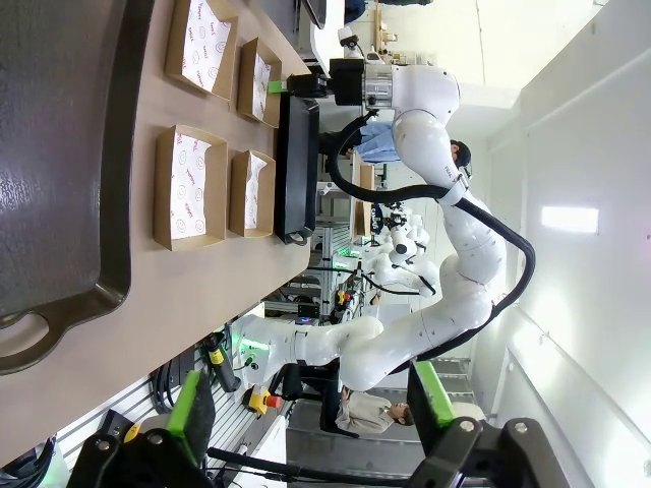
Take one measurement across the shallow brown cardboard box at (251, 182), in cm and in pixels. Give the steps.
Actual size ≈ 15.4 cm
Endpoints: (250, 236), (253, 151)
Size in pixels = √((253 - 250)² + (236 - 151)²) = 85 px
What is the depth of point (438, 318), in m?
0.765
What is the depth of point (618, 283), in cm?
184.5
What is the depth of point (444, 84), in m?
0.589
